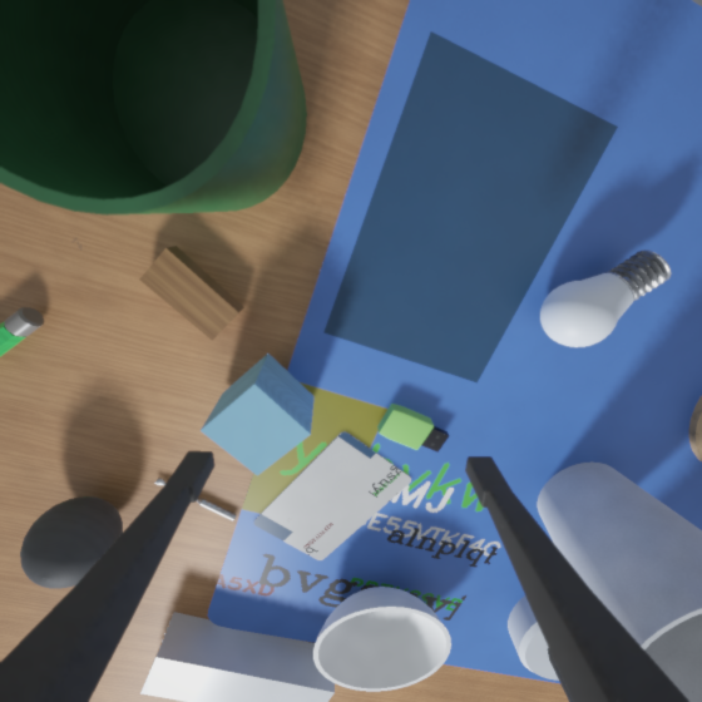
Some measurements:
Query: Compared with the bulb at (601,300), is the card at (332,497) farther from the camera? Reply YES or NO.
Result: YES.
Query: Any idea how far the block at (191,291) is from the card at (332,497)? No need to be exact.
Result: Approx. 14 cm.
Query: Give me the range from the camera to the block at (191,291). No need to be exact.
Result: Approx. 15 cm.
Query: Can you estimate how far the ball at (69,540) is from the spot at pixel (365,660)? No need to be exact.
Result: Approx. 21 cm.
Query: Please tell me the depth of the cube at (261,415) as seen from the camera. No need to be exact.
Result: Approx. 15 cm.
